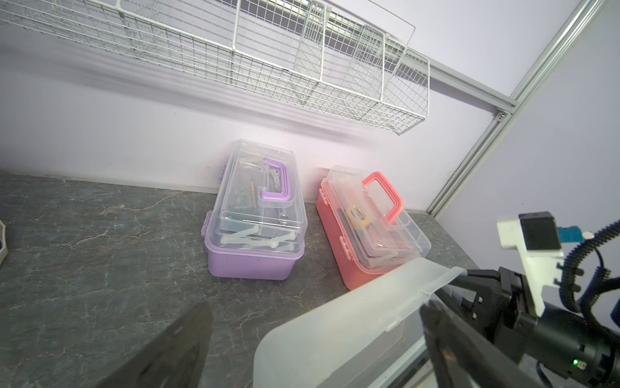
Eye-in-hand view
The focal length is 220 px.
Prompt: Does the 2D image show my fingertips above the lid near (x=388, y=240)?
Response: No.

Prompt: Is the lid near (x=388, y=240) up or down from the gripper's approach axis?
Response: The gripper should go down.

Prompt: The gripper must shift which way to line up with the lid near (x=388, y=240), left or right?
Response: Going by the photo, right.

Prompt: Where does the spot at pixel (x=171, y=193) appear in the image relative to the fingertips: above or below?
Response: The spot at pixel (x=171, y=193) appears above the fingertips in the image.

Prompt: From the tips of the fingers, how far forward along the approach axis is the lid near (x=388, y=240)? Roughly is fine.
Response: That'd be 24 centimetres.

